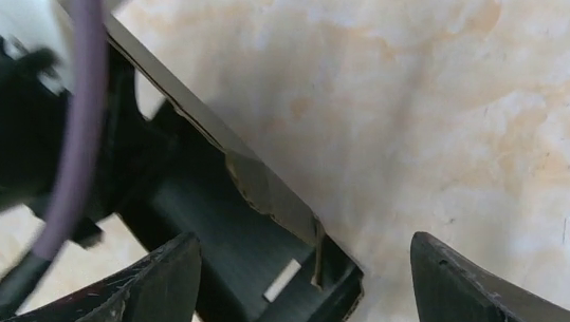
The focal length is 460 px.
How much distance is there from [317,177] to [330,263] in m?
0.05

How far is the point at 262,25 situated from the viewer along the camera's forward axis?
0.974 ft

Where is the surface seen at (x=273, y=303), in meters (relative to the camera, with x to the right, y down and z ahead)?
(-0.006, 0.082, 0.261)

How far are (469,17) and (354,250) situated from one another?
0.14 m

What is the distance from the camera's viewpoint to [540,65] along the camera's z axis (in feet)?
0.70

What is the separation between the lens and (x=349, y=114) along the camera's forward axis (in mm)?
259

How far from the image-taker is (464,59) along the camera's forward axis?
0.23 meters

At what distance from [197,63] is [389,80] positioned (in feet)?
0.45

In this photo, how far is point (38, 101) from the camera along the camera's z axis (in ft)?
0.62

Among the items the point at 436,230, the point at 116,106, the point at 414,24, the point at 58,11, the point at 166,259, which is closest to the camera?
the point at 166,259

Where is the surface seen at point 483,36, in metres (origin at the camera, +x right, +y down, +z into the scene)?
(0.102, -0.064, 0.230)

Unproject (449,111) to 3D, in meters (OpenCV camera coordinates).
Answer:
(0.086, -0.026, 0.232)

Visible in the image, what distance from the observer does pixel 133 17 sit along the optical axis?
35.3cm

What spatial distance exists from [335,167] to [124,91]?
11.7 cm

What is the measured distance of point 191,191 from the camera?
0.985 feet

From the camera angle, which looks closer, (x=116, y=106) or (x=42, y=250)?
(x=42, y=250)

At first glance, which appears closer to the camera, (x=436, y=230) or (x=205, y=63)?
(x=436, y=230)

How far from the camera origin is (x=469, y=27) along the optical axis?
0.23 metres

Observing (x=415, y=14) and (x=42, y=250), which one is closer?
(x=42, y=250)

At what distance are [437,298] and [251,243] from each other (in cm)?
17.1

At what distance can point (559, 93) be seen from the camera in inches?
8.22

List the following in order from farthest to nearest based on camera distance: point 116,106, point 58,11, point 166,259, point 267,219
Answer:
point 267,219
point 116,106
point 58,11
point 166,259

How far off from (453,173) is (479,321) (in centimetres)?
15.1
